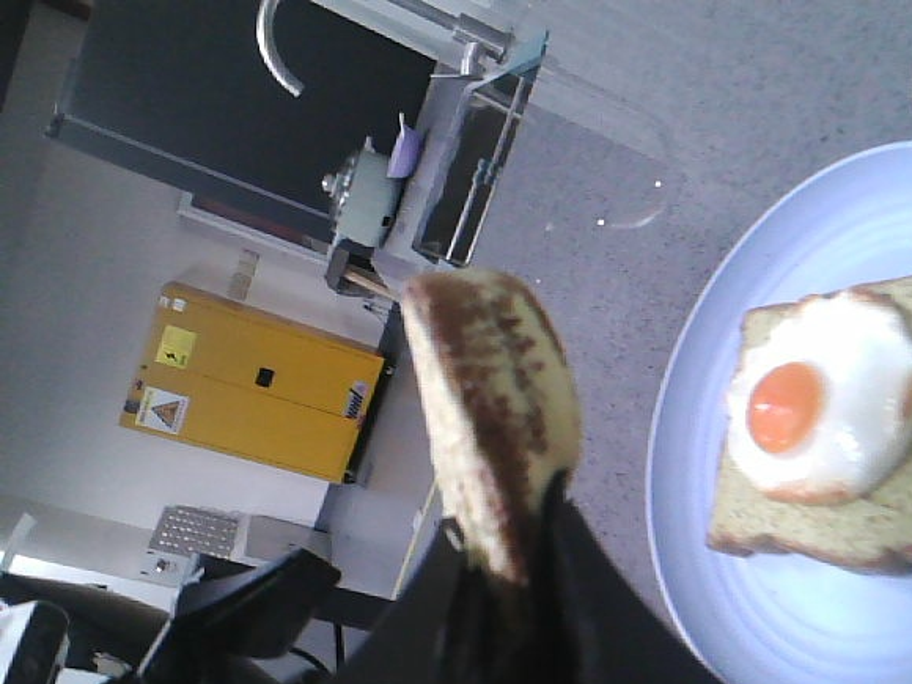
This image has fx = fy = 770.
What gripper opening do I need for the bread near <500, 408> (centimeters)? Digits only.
2.2
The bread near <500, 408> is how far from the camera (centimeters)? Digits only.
10.4
